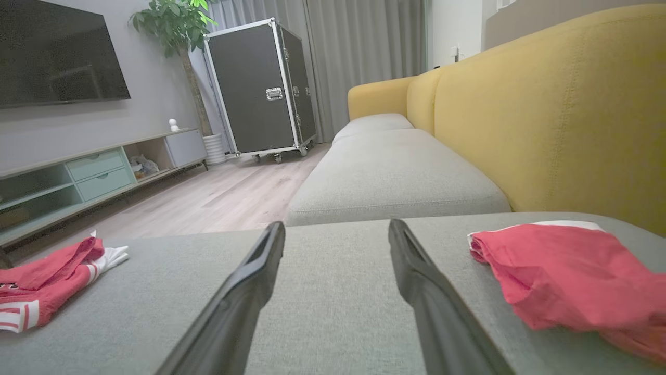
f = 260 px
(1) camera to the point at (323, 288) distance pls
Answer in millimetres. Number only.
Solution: 292
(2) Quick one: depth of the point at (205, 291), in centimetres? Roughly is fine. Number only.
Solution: 32
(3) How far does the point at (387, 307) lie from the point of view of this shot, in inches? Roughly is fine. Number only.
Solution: 10
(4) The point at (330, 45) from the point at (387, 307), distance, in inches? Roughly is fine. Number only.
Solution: 146
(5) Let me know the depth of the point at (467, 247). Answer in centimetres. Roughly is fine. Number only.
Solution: 33
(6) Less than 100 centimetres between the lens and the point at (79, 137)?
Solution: No
